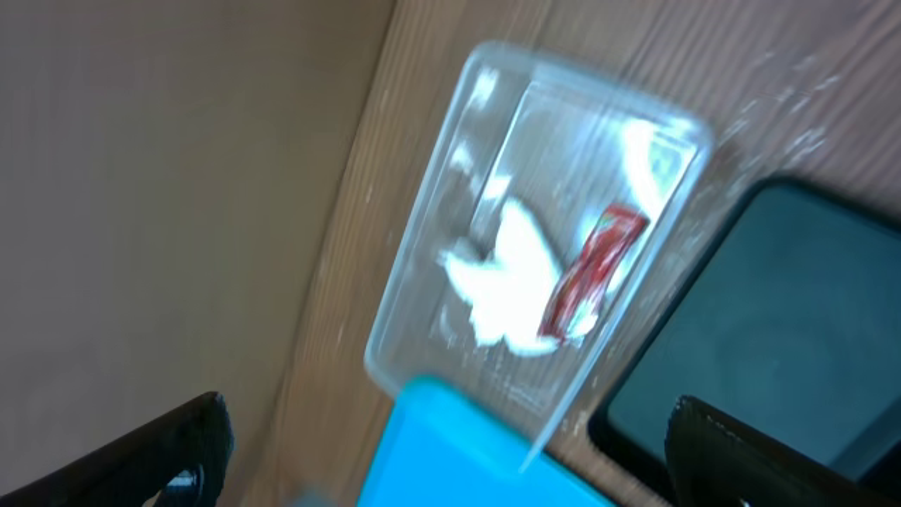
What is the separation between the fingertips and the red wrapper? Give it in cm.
Around 32.8 centimeters.
